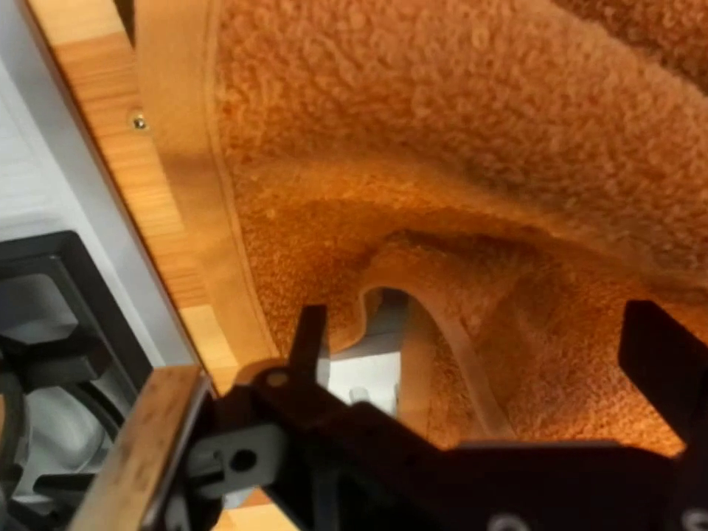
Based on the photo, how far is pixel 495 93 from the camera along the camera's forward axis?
0.11 metres

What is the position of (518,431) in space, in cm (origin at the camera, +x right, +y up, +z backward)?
(4.9, -5.0, -15.9)

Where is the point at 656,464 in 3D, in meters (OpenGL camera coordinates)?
(0.049, -0.032, -0.085)

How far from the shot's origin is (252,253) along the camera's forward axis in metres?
0.15

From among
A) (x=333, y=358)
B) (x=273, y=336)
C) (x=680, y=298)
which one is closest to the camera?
(x=680, y=298)

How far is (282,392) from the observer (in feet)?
0.36

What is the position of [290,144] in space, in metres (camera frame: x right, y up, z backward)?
(-0.014, 0.028, -0.125)

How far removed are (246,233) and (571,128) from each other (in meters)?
0.08

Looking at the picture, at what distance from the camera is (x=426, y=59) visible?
10.9 centimetres

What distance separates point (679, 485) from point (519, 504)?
0.077ft

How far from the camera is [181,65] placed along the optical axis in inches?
4.64

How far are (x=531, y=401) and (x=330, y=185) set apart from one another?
0.285ft

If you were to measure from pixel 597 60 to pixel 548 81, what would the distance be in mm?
10

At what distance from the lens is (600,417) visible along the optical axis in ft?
0.51

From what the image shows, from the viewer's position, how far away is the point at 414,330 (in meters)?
0.17

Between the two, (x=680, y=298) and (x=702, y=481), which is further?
(x=680, y=298)

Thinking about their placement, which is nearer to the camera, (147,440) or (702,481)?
(702,481)

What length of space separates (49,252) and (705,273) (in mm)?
173

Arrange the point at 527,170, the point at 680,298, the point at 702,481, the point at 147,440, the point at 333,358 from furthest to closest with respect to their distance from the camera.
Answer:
the point at 333,358, the point at 680,298, the point at 527,170, the point at 147,440, the point at 702,481

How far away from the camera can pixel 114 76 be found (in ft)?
0.49

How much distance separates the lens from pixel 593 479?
8.3 centimetres

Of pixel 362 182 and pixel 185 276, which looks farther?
pixel 185 276

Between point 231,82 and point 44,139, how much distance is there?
6.5 cm
